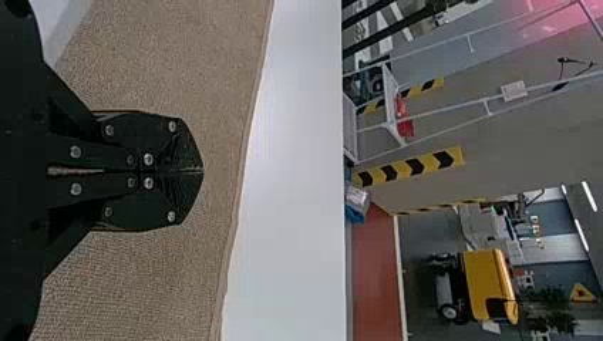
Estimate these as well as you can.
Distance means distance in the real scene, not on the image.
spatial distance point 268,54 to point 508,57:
2.2m
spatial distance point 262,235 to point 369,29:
4.1m
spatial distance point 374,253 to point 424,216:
1.8m
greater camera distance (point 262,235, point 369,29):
Point 369,29
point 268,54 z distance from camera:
0.4m
